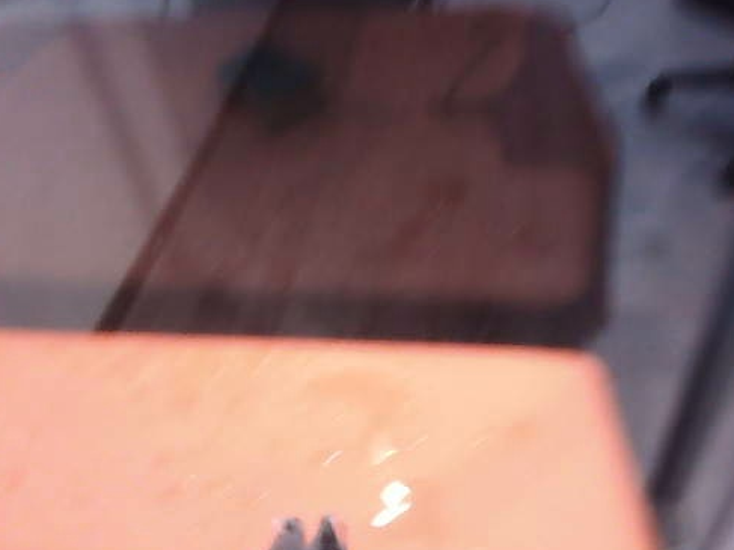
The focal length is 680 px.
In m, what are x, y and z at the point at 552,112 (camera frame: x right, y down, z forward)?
(0.181, -0.159, 0.665)

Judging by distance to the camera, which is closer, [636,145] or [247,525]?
[247,525]

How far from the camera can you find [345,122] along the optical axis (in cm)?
68.1

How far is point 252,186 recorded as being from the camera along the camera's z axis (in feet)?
2.018

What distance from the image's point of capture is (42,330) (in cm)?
51.1

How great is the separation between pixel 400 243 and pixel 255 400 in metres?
0.177

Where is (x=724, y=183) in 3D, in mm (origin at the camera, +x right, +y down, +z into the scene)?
(884, -228, 1686)

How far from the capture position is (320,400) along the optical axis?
43.7 centimetres

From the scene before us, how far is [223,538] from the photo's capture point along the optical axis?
376 millimetres

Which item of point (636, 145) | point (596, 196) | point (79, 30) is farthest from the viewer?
point (636, 145)

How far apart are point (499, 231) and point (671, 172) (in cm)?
141.1

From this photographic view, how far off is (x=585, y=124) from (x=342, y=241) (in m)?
0.274

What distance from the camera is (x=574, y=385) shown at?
430 millimetres

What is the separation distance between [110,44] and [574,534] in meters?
0.777

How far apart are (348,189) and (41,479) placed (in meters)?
0.325

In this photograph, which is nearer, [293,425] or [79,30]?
[293,425]

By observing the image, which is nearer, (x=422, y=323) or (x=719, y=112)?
(x=422, y=323)

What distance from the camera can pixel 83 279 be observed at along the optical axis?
545 mm

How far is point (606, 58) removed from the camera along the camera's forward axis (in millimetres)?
2228

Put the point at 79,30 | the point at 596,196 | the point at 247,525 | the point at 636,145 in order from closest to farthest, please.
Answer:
the point at 247,525 < the point at 596,196 < the point at 79,30 < the point at 636,145

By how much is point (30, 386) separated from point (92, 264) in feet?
0.405

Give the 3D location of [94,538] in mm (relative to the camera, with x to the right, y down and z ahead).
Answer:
(-149, 144, 382)

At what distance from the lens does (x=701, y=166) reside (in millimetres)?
1761
